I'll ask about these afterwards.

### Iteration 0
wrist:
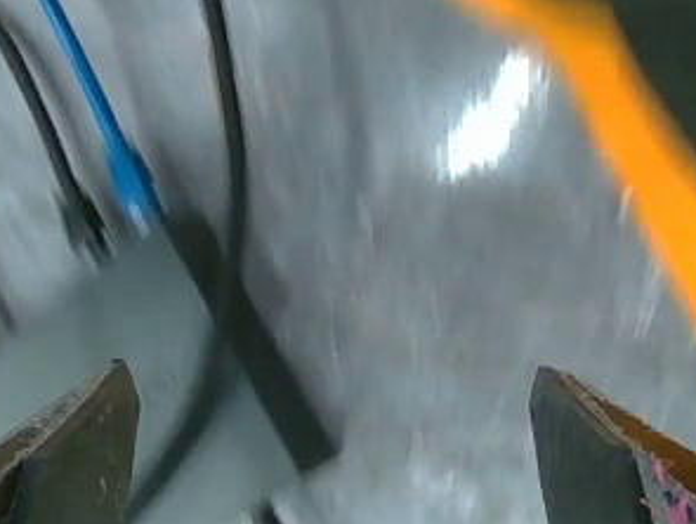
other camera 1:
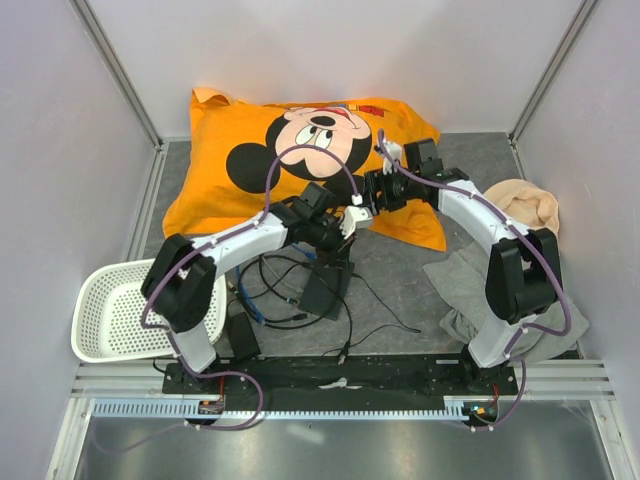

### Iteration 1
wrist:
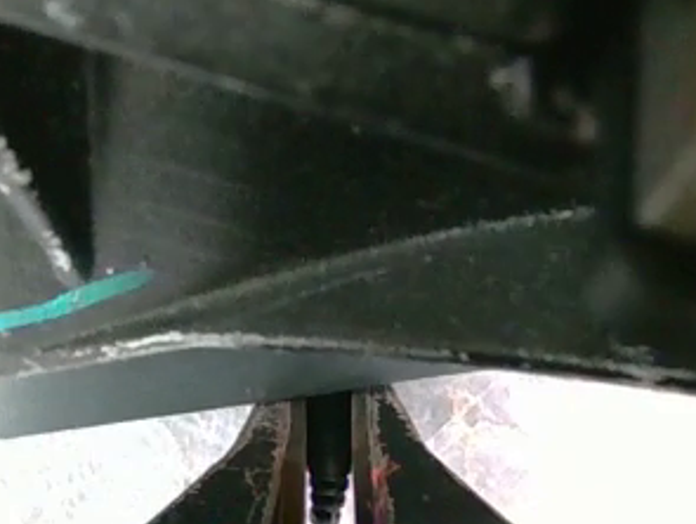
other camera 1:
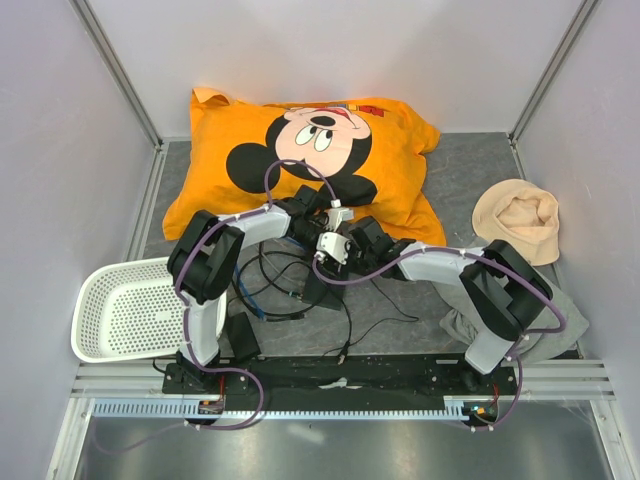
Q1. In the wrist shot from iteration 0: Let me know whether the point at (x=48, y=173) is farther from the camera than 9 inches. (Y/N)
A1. Y


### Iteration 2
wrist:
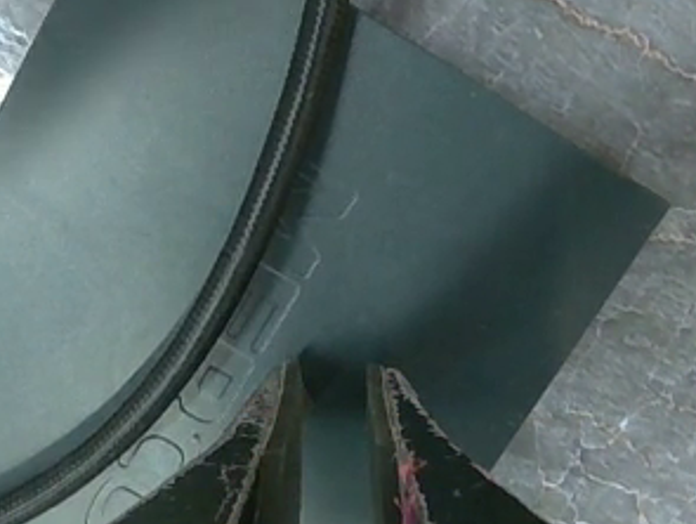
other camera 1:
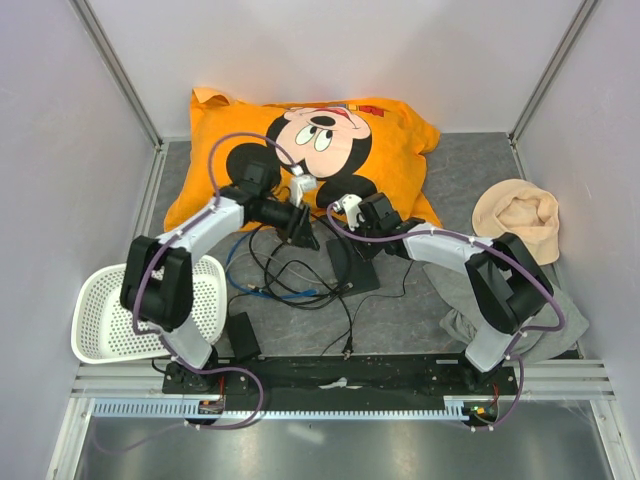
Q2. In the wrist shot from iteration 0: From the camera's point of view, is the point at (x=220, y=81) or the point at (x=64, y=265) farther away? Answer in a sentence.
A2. The point at (x=64, y=265) sits farther back.

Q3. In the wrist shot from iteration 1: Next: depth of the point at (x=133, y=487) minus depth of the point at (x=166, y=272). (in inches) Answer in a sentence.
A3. The gap is 2.9 inches.

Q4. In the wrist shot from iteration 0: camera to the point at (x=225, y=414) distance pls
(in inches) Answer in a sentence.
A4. The camera is 11.6 inches from the point at (x=225, y=414).

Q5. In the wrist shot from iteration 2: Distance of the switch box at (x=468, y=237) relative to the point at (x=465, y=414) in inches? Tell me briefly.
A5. Around 1.2 inches, point to point.

